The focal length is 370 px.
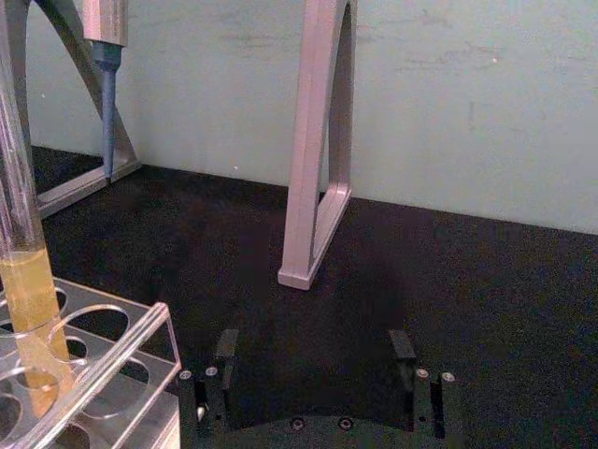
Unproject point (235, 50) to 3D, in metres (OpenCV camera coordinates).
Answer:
(-0.065, -0.187, 0.393)

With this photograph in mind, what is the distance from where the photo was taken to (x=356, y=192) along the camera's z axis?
425 millimetres

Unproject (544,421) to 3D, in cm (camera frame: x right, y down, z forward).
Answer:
(13.2, 10.5, 19.5)

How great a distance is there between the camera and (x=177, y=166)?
486 mm

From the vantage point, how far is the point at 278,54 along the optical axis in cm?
38.2

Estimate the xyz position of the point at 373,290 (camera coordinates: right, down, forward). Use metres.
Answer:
(0.059, 0.051, 0.284)

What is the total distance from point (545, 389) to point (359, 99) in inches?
11.37

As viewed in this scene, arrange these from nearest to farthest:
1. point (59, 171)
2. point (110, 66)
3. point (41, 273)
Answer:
point (41, 273)
point (110, 66)
point (59, 171)

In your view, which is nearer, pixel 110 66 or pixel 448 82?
pixel 110 66

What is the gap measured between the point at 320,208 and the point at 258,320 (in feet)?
0.500

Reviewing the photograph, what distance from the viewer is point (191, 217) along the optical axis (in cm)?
37.3

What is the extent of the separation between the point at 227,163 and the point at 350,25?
0.244 m

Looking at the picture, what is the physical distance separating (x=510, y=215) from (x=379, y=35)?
227 millimetres

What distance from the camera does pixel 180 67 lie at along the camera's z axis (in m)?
0.421

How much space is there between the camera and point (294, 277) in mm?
280

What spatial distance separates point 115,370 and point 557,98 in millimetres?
391

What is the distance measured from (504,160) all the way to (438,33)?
13.8cm

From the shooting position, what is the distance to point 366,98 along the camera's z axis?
37.3 centimetres

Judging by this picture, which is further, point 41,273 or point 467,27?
point 467,27

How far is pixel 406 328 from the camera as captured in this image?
0.250 meters

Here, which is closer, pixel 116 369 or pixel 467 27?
pixel 116 369

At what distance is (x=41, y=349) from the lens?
14.4 cm

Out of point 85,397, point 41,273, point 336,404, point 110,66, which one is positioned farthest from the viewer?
point 110,66
